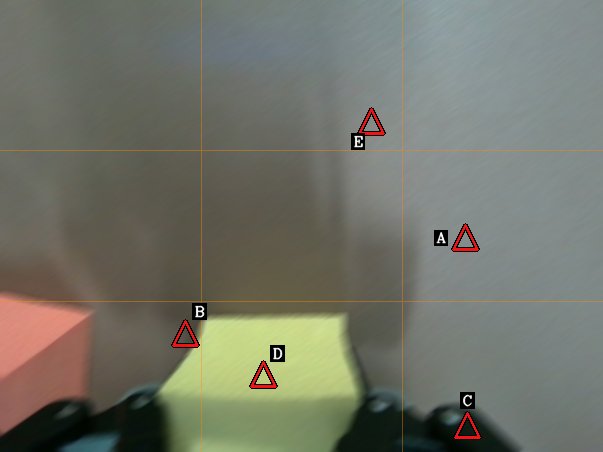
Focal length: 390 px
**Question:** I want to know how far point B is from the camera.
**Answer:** Approximately 0.168 m

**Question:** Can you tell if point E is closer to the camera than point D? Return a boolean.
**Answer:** False

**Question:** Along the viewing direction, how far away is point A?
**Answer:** Approximately 0.149 m

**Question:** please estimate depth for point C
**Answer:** Approximately 0.102 m

